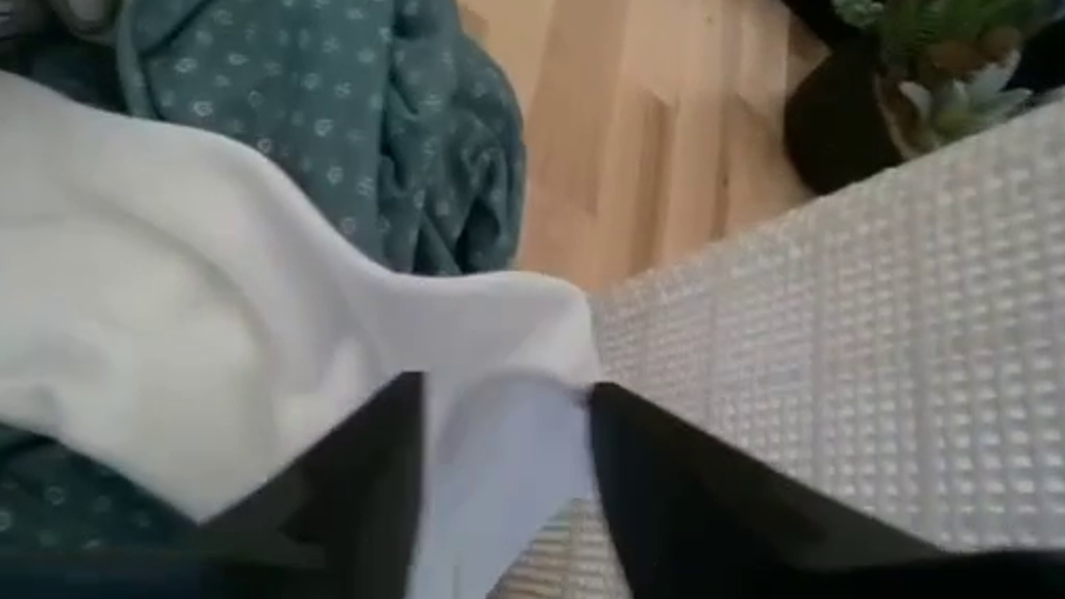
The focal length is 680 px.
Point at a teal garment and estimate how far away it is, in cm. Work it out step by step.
Pixel: (297, 51)
Opposite edges: (124, 100), (513, 100)
Apparent size = 513 − 124 = 389 px
Physical size ≈ 8.5 cm
Distance = focal length × physical size / apparent size = 680 × 8.5 / 389 = 14.9 cm
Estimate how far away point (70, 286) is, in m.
0.123
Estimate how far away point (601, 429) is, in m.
0.098
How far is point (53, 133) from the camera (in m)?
0.131
